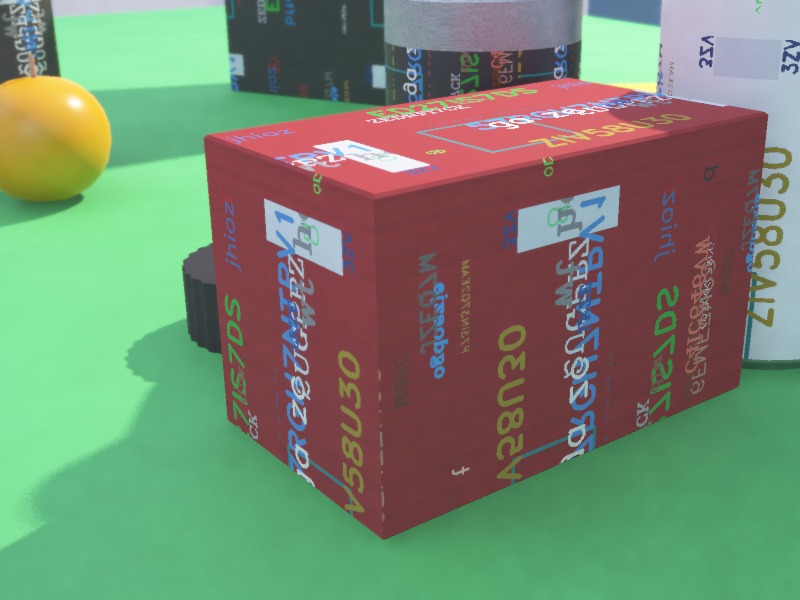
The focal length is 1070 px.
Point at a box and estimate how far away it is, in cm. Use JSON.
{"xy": [478, 283], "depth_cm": 23.1}
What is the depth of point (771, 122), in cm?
28.6
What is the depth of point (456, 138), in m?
0.253
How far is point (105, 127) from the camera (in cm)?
49.6
